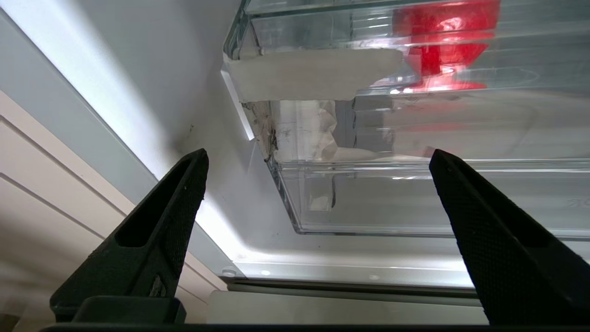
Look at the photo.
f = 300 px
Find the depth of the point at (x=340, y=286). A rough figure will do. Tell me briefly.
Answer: The point at (x=340, y=286) sits 24 centimetres from the camera.
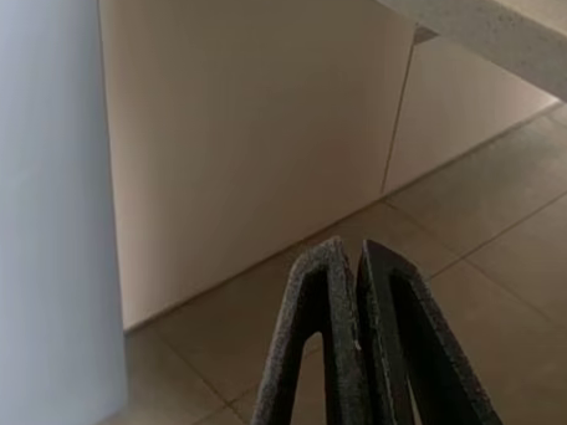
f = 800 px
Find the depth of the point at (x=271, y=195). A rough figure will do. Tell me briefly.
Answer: The point at (x=271, y=195) sits 129 centimetres from the camera.
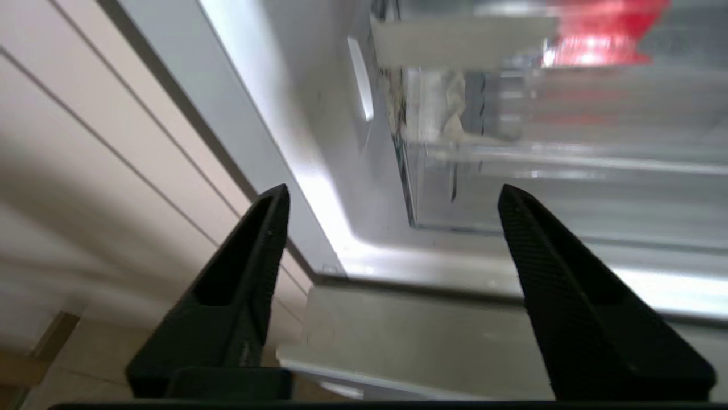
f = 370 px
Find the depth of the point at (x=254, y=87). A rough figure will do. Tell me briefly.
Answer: The point at (x=254, y=87) sits 14 centimetres from the camera.
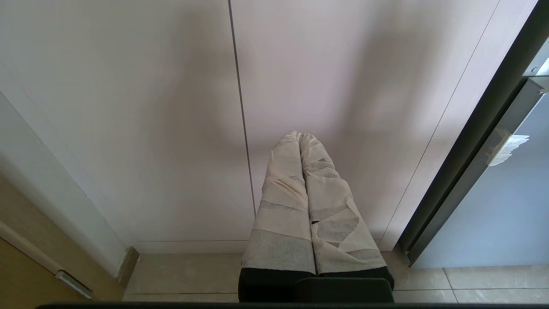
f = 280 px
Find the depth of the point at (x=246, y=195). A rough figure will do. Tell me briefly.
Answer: The point at (x=246, y=195) sits 83 centimetres from the camera.
